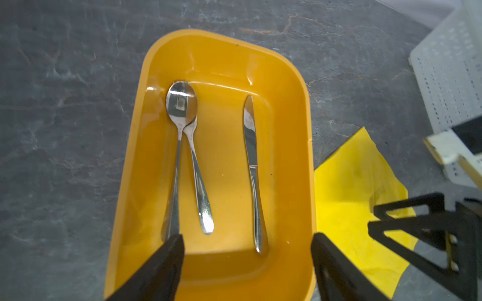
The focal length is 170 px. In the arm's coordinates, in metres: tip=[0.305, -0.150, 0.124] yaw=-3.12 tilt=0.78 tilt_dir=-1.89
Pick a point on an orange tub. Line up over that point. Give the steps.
Orange tub: pixel (286, 156)
Where the gripper would land: (212, 219)
Gap right in the picture ~ 0.083 m
Gap up in the picture ~ 0.067 m
Picture right, in the arm's axes = (cos(yaw), sin(yaw)) = (cos(-3.12), sin(-3.12)) = (-1.000, -0.022)
Picture up, in the arm's axes = (-sin(yaw), cos(yaw)) = (0.022, -1.000)
Move = gap right * picture right + gap up * picture up = 0.083 * (-1.000, -0.022) + 0.067 * (0.022, -1.000) = (-0.082, -0.069) m
Target = tip + move = (0.305, -0.150) + (-0.082, -0.069) = (0.223, -0.219) m
Distance to move = sqrt((-0.082)**2 + (-0.069)**2) = 0.107 m
Lined up already (within 0.02 m)? 0.107 >= 0.02, so no
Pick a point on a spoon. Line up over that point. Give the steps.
Spoon: pixel (181, 104)
Where the gripper would land: (212, 219)
Gap right in the picture ~ -0.042 m
Gap up in the picture ~ 0.118 m
Picture right, in the arm's axes = (cos(yaw), sin(yaw)) = (cos(-3.12), sin(-3.12)) = (-1.000, -0.022)
Picture up, in the arm's axes = (-sin(yaw), cos(yaw)) = (0.022, -1.000)
Move = gap right * picture right + gap up * picture up = -0.042 * (-1.000, -0.022) + 0.118 * (0.022, -1.000) = (0.045, -0.117) m
Target = tip + move = (0.305, -0.150) + (0.045, -0.117) = (0.350, -0.267) m
Distance to move = sqrt(0.045**2 + (-0.117)**2) = 0.125 m
Lined up already (within 0.02 m)? 0.125 >= 0.02, so no
